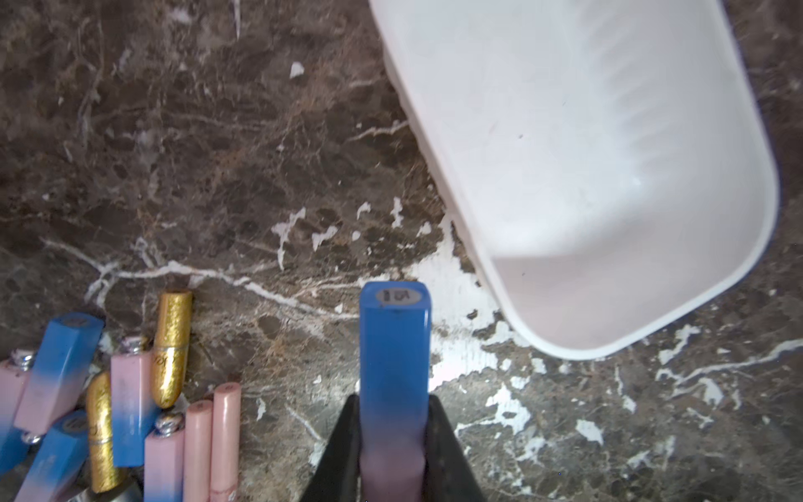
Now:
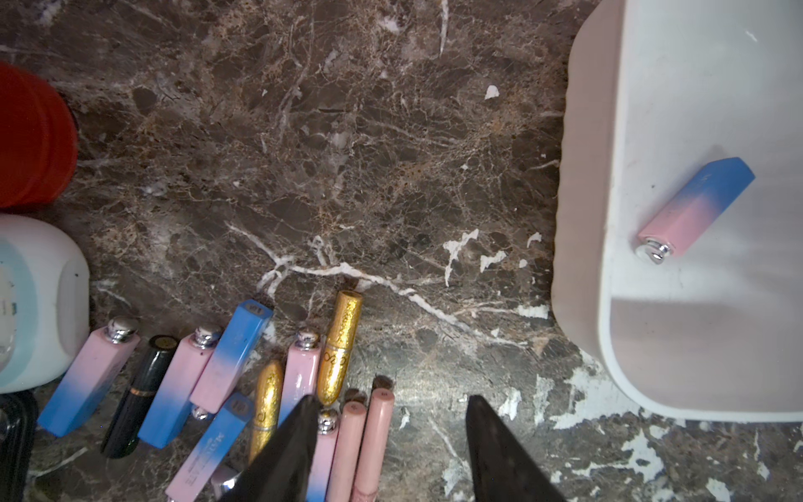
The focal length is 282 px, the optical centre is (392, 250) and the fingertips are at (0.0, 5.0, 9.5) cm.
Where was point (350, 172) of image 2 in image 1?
[163, 169]
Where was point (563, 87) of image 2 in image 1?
[367, 55]
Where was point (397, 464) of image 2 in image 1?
[260, 457]
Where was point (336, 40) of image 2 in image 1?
[128, 38]
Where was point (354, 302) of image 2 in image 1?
[179, 299]
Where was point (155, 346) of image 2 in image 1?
out of view
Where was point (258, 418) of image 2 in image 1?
[90, 432]
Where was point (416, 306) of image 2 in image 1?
[253, 294]
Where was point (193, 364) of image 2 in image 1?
[12, 388]
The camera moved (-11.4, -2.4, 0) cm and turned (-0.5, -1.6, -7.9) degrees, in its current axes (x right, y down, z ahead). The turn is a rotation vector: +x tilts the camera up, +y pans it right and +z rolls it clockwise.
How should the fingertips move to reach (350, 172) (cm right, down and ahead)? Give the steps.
Same point in image 1: (163, 169)
Lens distortion: small
Corrected for the turn = (163, 169) rotated by (0.5, 1.6, 7.9) degrees = (188, 138)
Parallax in x = 188 − 350 = -162 px
Pixels from centre = 188 − 392 = -204 px
Depth = (focal length × move right − pixels from centre × move ahead) / parallax = (282 × (-11.4) − (-204) × 0) / (-162) = (-3214.8 − 0) / (-162) = -3214.8 / (-162) = 19.8 cm
Right of the camera ≈ -3.0 cm
Down from the camera ≈ -5.1 cm
From the fingertips = (right, down, depth) − fingertips = (-3.0, -5.1, 19.8) − (0.0, 5.0, 9.5) = (-3.0, -10.1, 10.3) cm
If I closed now, would that point be between the fingertips? no
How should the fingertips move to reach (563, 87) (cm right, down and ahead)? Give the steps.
Same point in image 1: (367, 55)
Lens distortion: small
Corrected for the turn = (367, 55) rotated by (0.5, 1.6, 7.9) degrees = (402, 50)
Parallax in x = 402 − 563 = -161 px
Pixels from centre = 402 − 392 = 10 px
Depth = (focal length × move right − pixels from centre × move ahead) / parallax = (282 × (-11.4) − 10 × 0) / (-161) = (-3214.8 − 0) / (-161) = -3214.8 / (-161) = 20.0 cm
Right of the camera ≈ 12.2 cm
Down from the camera ≈ -10.9 cm
From the fingertips = (right, down, depth) − fingertips = (12.2, -10.9, 20.0) − (0.0, 5.0, 9.5) = (12.2, -15.9, 10.5) cm
If I closed now, would that point be between the fingertips? no
